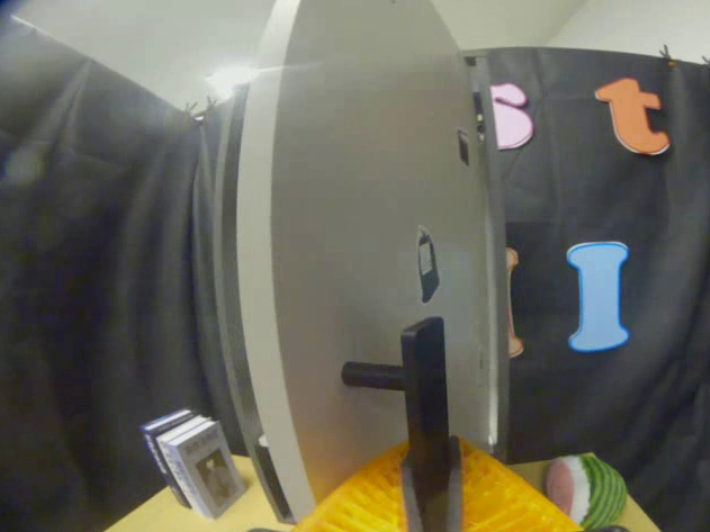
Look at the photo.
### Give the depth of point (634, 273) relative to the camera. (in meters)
Approx. 0.705 m.

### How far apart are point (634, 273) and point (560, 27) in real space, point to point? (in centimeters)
Approx. 206.7 cm.

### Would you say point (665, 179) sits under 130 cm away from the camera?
Yes.

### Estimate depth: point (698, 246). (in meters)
Approx. 0.610 m.

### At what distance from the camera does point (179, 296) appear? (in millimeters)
Approx. 1113 mm.

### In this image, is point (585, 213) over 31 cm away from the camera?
Yes.

